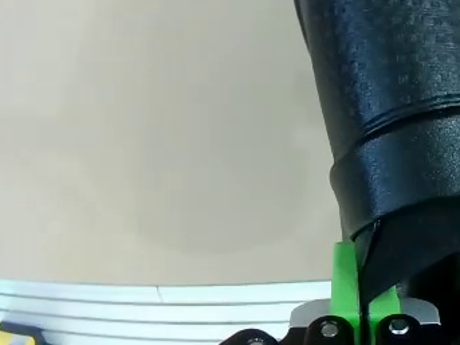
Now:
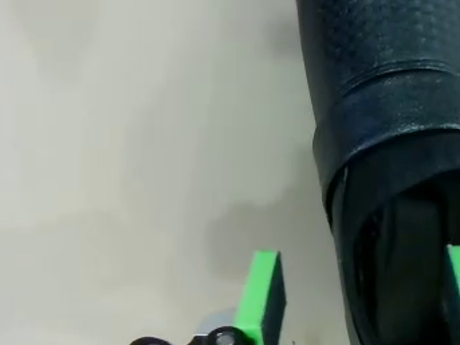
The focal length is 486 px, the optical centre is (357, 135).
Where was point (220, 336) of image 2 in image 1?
on the gripper
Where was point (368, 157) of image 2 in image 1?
moved
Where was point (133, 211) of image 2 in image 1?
out of view
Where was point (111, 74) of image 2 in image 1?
out of view
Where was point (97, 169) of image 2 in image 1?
out of view
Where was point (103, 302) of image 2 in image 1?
out of view
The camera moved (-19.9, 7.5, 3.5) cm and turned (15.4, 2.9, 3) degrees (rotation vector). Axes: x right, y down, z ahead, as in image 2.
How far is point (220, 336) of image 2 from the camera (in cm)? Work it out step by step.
In image 1: it moves with the camera, so can't triangulate
Estimated depth ≈ 9.9 cm
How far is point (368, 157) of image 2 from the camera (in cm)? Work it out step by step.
In image 1: it moved, so can't triangulate
Estimated depth ≈ 14.1 cm
